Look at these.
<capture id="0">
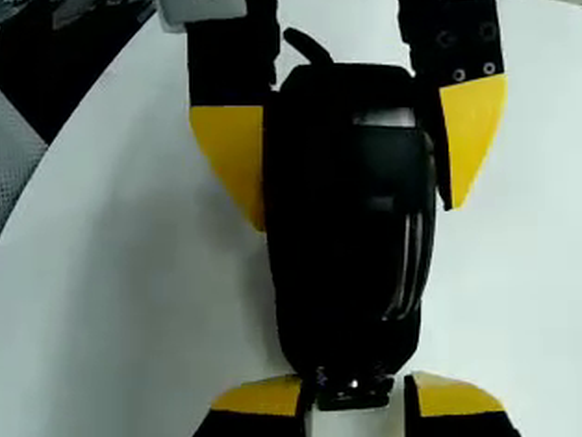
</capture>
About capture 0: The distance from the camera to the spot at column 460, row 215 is 6.7 inches.
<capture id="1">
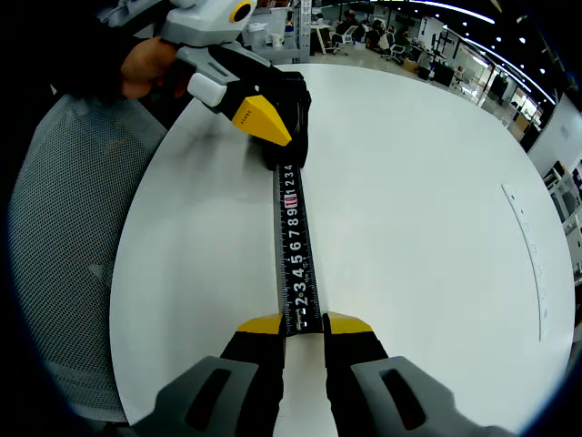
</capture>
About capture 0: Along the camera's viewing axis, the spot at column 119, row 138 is 9.2 inches out.
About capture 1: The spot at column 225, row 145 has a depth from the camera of 8.4 inches.
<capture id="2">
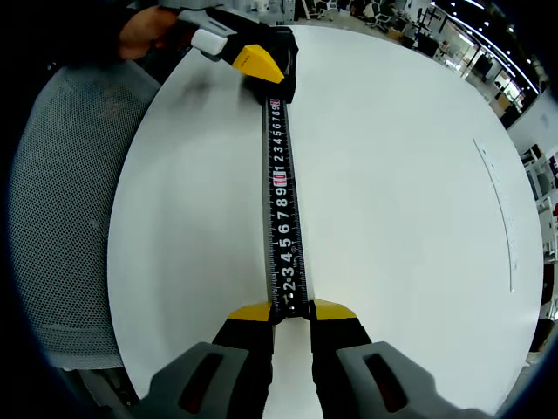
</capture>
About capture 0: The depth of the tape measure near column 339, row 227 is 3.6 inches.
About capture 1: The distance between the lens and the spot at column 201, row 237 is 6.1 inches.
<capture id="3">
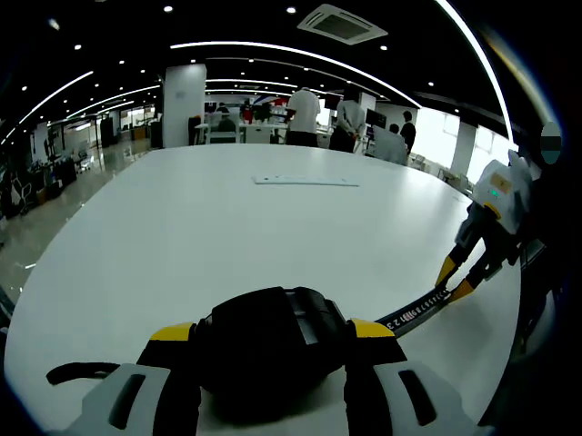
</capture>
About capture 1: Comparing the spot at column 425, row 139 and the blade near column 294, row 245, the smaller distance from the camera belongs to the blade near column 294, row 245.
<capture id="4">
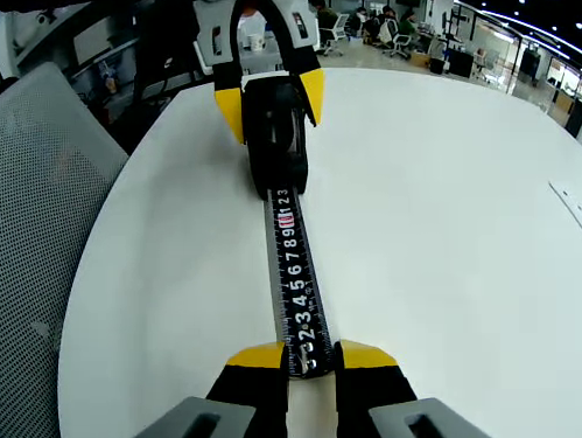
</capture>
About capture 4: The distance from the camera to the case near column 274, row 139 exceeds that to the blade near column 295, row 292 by 1.3 inches.
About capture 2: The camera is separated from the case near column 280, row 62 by 5.3 inches.
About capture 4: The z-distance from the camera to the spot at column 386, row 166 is 8.8 inches.
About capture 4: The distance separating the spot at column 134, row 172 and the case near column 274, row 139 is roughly 7.9 inches.
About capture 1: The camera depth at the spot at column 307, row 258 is 5.3 inches.
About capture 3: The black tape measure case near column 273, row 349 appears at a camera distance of 2.6 inches.
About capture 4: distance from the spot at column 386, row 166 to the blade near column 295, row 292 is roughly 6.2 inches
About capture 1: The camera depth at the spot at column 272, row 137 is 5.5 inches.
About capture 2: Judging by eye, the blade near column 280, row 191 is 5.4 inches from the camera.
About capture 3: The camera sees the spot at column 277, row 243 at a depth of 9.9 inches.
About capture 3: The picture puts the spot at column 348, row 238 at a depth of 10.9 inches.
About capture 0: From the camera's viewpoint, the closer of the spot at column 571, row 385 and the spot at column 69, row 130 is the spot at column 571, row 385.
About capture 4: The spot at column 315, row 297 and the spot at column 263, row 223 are 2.9 inches apart.
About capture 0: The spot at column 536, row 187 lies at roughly 6.9 inches from the camera.
